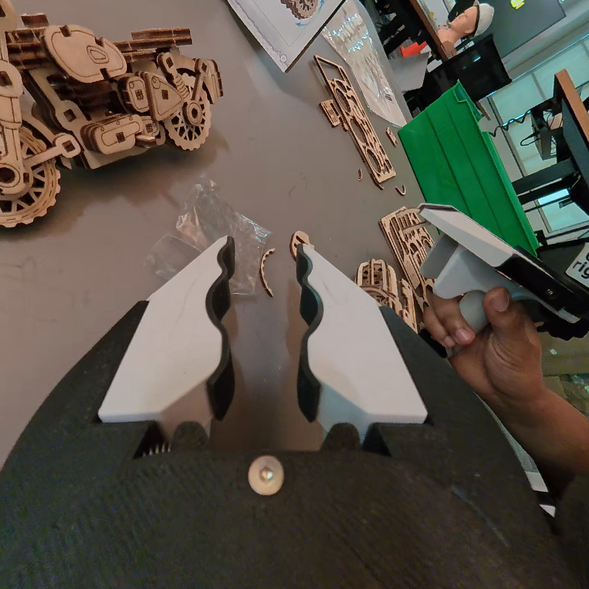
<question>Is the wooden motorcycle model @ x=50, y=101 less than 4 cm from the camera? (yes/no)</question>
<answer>no</answer>
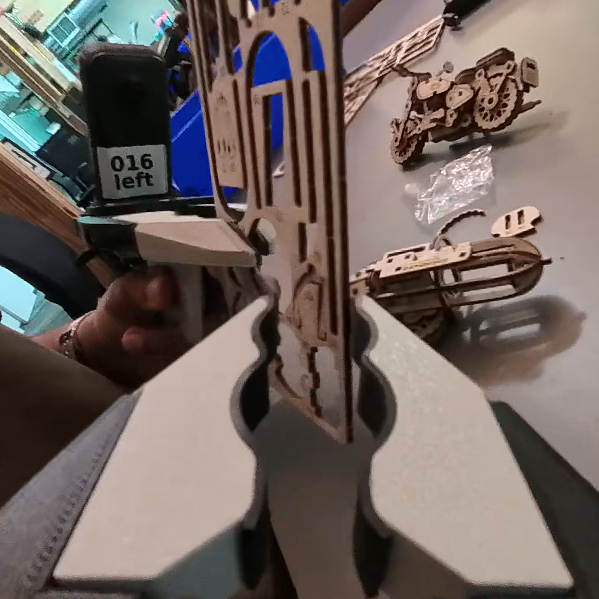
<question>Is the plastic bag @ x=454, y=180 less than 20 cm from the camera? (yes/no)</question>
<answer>no</answer>
